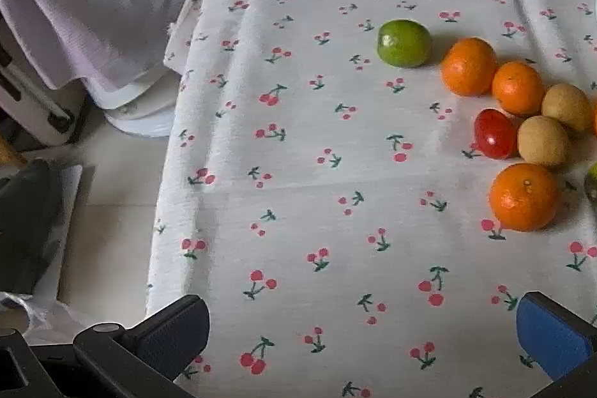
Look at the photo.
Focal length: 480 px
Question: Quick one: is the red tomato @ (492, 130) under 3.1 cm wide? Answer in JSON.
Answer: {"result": true}

